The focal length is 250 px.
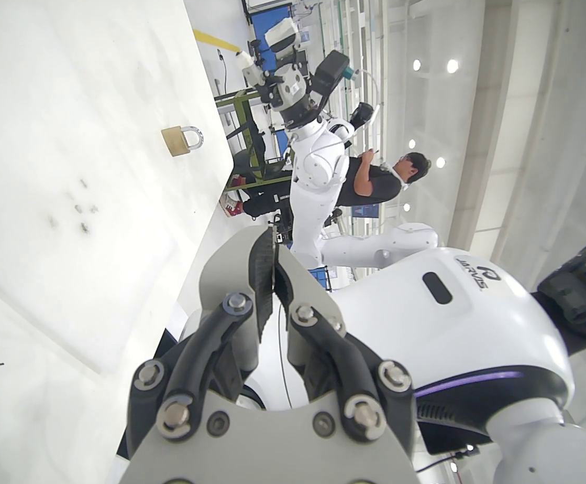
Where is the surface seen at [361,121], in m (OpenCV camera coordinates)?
(0.694, -1.228, 2.594)

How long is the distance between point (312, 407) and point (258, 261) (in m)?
0.061

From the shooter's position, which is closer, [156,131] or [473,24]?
[156,131]

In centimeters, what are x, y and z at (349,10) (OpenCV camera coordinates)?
(102.4, -414.0, 440.6)

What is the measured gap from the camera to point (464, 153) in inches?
155.00

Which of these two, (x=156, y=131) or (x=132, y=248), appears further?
(x=156, y=131)

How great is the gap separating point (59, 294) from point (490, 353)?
479 mm

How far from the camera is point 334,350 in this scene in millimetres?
77

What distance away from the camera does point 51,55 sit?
0.208 metres

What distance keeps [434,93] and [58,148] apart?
542.2cm

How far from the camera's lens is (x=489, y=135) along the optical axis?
3.428 metres

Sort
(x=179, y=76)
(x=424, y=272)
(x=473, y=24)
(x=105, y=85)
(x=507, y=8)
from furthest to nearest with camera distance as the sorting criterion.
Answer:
(x=473, y=24) → (x=507, y=8) → (x=179, y=76) → (x=424, y=272) → (x=105, y=85)

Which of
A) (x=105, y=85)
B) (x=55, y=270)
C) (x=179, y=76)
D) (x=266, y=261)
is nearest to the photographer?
(x=266, y=261)

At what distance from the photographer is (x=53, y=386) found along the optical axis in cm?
17.1

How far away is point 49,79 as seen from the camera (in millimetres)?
205

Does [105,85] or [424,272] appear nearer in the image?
[105,85]

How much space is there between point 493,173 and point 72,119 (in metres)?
4.268

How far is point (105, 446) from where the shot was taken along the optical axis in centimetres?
20.6

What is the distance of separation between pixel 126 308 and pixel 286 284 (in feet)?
0.821

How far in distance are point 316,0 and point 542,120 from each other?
3.948m

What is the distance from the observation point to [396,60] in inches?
182.29

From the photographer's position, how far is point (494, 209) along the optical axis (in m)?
3.671

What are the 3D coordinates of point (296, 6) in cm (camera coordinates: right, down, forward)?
(6.7, -415.5, 429.3)
